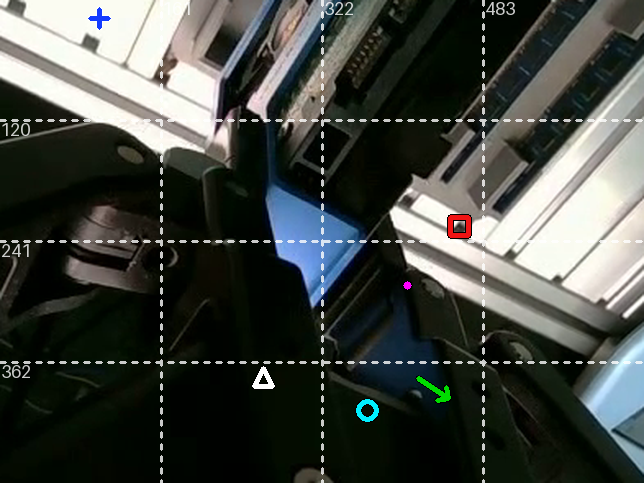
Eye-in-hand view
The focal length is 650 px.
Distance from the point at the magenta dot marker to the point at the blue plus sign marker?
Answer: ~25.8 cm
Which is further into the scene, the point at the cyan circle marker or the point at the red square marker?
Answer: the point at the red square marker
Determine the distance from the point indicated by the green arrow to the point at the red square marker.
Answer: ~32.1 cm
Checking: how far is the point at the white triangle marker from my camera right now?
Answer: ~7.7 cm
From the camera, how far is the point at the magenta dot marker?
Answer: ~12.8 cm
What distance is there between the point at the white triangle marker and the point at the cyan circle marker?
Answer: ~2.1 cm
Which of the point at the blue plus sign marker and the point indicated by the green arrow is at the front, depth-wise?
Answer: the point indicated by the green arrow
